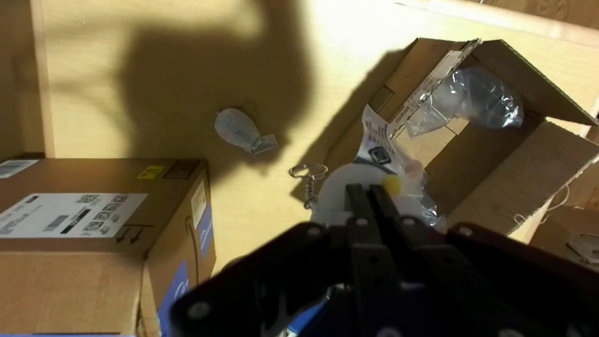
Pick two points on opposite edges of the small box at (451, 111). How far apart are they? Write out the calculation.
Physical size ≈ 25.8 cm
Endpoints: (398, 65), (551, 196)
Apparent size = √((551 − 398)² + (196 − 65)²) = 201 px
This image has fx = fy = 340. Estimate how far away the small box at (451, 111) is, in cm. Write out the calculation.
Depth = focal length × physical size ÷ apparent size = 340 × 25.8 ÷ 201 = 43.6 cm
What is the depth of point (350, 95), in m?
0.556
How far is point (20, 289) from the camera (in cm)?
32.7
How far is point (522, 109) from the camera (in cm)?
41.8
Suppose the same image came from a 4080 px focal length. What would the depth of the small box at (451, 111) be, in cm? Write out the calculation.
Depth = focal length × physical size ÷ apparent size = 4080 × 25.8 ÷ 201 = 523.7 cm
